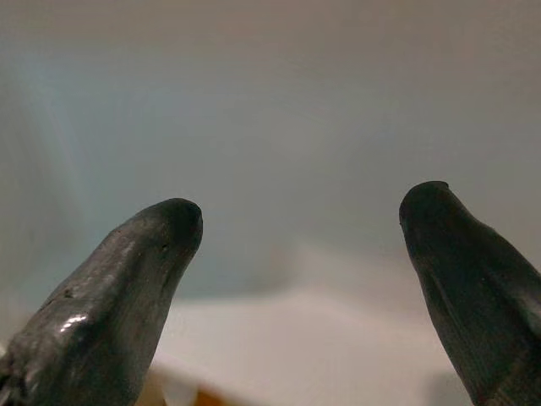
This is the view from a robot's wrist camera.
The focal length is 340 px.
[INFO] the surface at x=339, y=320 ↔ the surface at x=396, y=393 distance: 4 cm
[INFO] lens-to-surface at x=396, y=393 distance: 15 cm
[INFO] true distance the surface at x=476, y=388 to the surface at x=426, y=223: 4 cm
[INFO] camera range to the surface at x=476, y=388: 7 cm
[INFO] the surface at x=339, y=320 distance from viewpoint: 18 cm
[INFO] the surface at x=434, y=299 distance to camera: 8 cm
[INFO] camera depth of the surface at x=426, y=223: 8 cm
[INFO] farther object (the surface at x=215, y=339 | the surface at x=481, y=256): the surface at x=215, y=339
